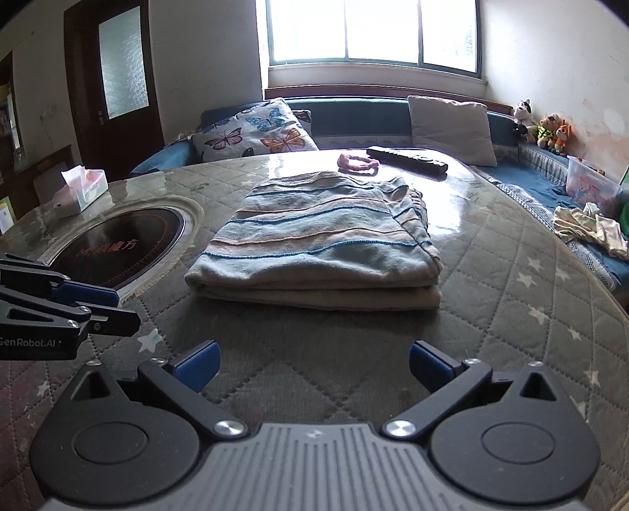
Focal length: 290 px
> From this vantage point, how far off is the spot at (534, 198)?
About 1.155 meters.
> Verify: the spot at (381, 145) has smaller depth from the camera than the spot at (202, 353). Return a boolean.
False
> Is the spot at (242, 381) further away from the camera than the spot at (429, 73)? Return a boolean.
False
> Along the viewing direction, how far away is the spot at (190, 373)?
About 0.101 meters.
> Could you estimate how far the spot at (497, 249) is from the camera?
About 0.268 meters.
